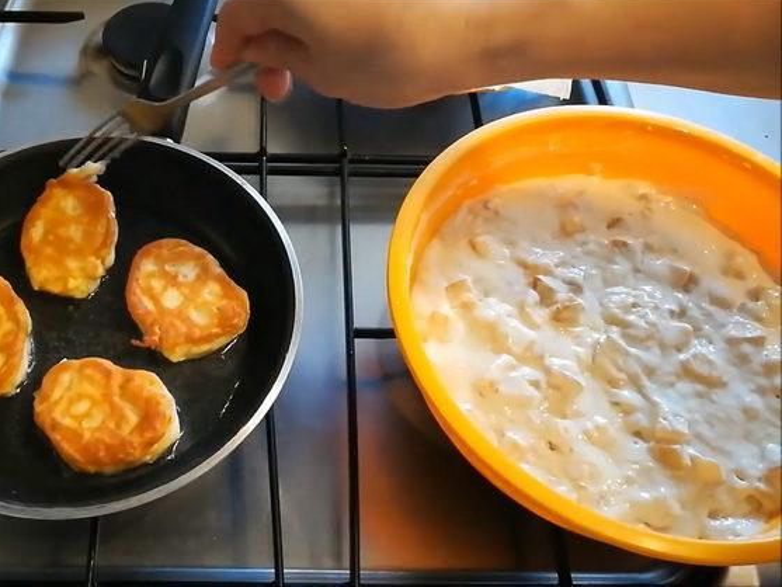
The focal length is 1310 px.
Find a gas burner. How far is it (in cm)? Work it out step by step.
Position in the image: (134, 37)
Edge pixels: (117, 70), (150, 3)
Size in pixels = sqrt((150 - 117)**2 + (70 - 3)**2) = 75 px
Physical size ~ 4.8 cm
Depth = focal length * physical size / size in pixels = 1310 * 4.8 / 75 = 83.8 cm
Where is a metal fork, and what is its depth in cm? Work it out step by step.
Position in the image: (141, 121)
Edge pixels: (59, 165), (252, 63)
Size in pixels = sqrt((252 - 59)**2 + (165 - 63)**2) = 218 px
Physical size ~ 12.2 cm
Depth = focal length * physical size / size in pixels = 1310 * 12.2 / 218 = 73.3 cm
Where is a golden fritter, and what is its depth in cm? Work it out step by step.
Position in the image: (105, 414)
Edge pixels: (35, 399), (179, 431)
Size in pixels = sqrt((179 - 35)**2 + (431 - 399)**2) = 148 px
Physical size ~ 7.5 cm
Depth = focal length * physical size / size in pixels = 1310 * 7.5 / 148 = 66.4 cm
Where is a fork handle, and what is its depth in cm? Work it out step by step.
Position in the image: (212, 83)
Edge pixels: (164, 104), (256, 65)
Size in pixels = sqrt((256 - 164)**2 + (104 - 65)**2) = 100 px
Physical size ~ 5.1 cm
Depth = focal length * physical size / size in pixels = 1310 * 5.1 / 100 = 66.8 cm
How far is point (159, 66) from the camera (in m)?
0.743
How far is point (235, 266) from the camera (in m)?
0.749
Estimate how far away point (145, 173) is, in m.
0.759
